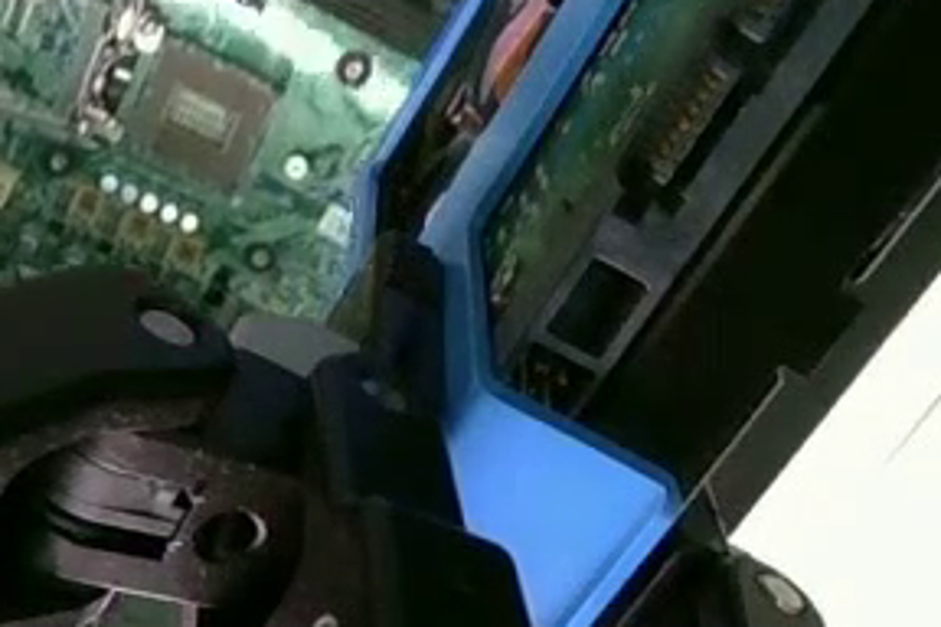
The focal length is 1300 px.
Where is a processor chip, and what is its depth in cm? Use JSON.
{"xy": [200, 115], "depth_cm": 42.3}
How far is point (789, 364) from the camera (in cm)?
13.4
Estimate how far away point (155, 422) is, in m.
0.106
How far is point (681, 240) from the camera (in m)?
0.130
